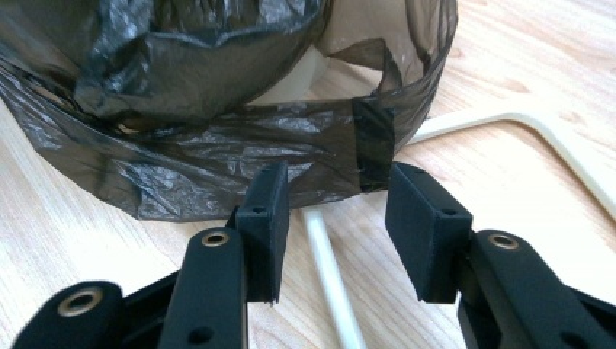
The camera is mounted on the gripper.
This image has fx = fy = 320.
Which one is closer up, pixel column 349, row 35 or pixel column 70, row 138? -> pixel column 70, row 138
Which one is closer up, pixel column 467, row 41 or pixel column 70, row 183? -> pixel column 70, row 183
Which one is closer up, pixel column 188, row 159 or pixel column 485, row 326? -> pixel column 485, row 326
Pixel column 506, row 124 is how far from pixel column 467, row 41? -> about 7.6 cm
